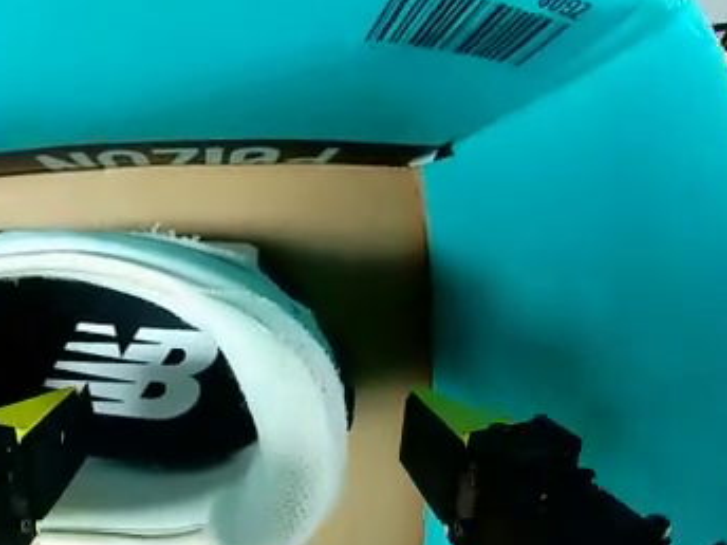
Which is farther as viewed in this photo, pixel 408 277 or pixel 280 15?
pixel 408 277

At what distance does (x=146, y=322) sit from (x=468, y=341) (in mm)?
117

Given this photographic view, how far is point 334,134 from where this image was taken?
145 mm

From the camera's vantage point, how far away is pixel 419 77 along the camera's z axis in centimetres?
10.4

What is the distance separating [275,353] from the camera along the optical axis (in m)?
0.07

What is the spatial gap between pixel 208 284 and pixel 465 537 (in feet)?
0.25

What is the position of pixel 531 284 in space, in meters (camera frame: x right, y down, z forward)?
(0.053, 0.004, 0.134)

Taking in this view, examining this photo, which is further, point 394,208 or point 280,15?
point 394,208

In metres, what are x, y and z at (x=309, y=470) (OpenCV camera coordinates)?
(-0.007, 0.032, 0.068)

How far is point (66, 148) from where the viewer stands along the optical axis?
0.403 ft

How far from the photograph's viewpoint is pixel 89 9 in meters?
0.06

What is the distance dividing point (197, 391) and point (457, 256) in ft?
0.36

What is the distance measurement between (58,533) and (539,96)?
172 millimetres

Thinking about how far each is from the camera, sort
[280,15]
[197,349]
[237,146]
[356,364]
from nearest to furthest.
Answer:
1. [280,15]
2. [197,349]
3. [237,146]
4. [356,364]

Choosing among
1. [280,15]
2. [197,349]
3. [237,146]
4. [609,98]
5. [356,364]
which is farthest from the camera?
[356,364]

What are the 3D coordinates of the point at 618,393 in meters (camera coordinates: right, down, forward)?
(0.068, 0.031, 0.100)

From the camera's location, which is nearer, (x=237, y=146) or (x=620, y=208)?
(x=620, y=208)

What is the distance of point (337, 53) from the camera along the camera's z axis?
90mm

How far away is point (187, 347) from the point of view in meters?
0.12

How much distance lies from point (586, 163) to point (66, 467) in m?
0.15

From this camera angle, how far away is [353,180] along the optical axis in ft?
0.62

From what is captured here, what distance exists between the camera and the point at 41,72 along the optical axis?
0.239 feet

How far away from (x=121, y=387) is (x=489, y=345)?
12.5 cm
